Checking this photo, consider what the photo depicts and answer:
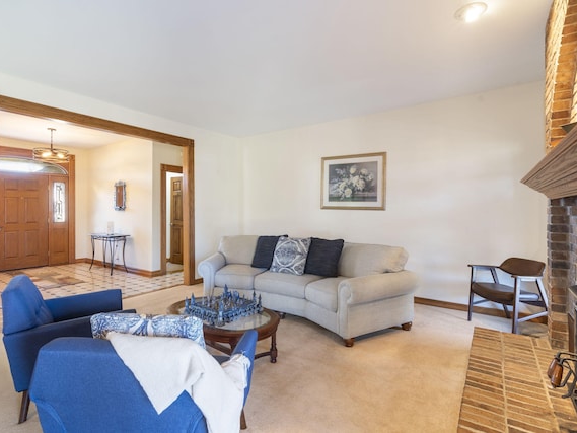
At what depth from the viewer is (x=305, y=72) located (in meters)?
3.04

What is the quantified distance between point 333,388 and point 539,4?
2920mm

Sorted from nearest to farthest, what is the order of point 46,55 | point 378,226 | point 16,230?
point 46,55 → point 378,226 → point 16,230

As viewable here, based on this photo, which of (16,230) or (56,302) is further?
(16,230)

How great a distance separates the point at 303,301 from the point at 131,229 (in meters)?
4.45

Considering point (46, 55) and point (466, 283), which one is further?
point (466, 283)

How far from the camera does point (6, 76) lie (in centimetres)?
310

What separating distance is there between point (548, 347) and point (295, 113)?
366cm

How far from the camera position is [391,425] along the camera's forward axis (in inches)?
69.5

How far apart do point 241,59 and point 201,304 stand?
2.18 metres

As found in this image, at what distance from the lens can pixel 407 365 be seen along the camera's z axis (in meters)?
2.44

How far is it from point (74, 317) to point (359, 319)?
7.44ft

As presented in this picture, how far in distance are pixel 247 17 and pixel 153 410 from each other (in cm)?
235

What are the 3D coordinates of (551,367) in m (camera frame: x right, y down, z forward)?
(1.11, 0.64, 1.32)

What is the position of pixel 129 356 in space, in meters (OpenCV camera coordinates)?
(-0.54, 0.47, 1.05)

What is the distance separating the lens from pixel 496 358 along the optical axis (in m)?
1.97

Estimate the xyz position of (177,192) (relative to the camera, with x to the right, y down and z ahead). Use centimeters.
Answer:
(-257, -57, 719)

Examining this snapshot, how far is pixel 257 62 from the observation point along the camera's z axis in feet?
9.27

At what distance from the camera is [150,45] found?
8.26 feet

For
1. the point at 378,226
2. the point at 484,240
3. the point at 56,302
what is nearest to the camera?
the point at 56,302

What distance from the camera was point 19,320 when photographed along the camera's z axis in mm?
1719

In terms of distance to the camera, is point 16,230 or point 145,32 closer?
point 145,32

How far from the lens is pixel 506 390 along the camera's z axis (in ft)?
5.38
